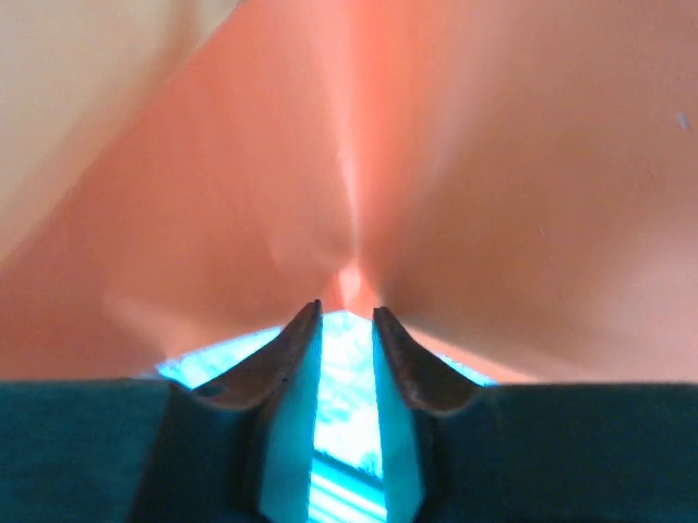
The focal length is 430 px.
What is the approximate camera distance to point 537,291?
0.128 meters

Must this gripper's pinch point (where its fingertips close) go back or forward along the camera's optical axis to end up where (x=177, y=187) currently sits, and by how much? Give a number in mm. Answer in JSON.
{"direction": "forward", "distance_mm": 28}

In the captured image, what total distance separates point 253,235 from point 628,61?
0.133 metres

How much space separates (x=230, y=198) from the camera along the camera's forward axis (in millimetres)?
167

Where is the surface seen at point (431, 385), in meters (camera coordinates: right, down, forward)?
(0.015, 0.023, 0.080)

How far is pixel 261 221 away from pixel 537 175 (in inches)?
3.96

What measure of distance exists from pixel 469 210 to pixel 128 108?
133 millimetres

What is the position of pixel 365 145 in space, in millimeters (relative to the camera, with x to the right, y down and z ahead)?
(4, -35, 130)

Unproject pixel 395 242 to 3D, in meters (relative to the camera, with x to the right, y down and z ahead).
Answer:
(0.015, -0.006, 0.144)

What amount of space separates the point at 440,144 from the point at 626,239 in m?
0.054

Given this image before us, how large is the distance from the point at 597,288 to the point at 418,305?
5.7 cm

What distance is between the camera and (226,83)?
0.456 ft

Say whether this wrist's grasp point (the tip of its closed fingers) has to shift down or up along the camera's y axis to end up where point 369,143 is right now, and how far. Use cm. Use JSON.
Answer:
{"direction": "up", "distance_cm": 5.4}

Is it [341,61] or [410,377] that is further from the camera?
[341,61]

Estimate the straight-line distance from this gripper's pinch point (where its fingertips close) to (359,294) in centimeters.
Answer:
1.7

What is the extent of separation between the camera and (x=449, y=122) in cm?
11.5

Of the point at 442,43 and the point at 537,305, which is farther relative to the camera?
the point at 537,305

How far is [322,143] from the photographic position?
0.136 m

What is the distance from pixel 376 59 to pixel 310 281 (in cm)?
8.9

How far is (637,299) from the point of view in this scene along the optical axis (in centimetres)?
11.6

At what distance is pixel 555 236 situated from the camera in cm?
11.7

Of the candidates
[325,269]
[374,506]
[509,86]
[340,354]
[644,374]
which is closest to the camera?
[509,86]

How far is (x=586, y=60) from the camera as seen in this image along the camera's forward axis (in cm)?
9.5

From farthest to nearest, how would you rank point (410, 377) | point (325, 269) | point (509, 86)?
point (325, 269), point (509, 86), point (410, 377)

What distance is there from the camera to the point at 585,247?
11.5cm

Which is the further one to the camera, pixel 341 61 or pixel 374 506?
pixel 374 506

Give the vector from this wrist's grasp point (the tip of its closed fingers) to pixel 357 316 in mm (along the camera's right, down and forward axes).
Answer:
(4, 4, 25)
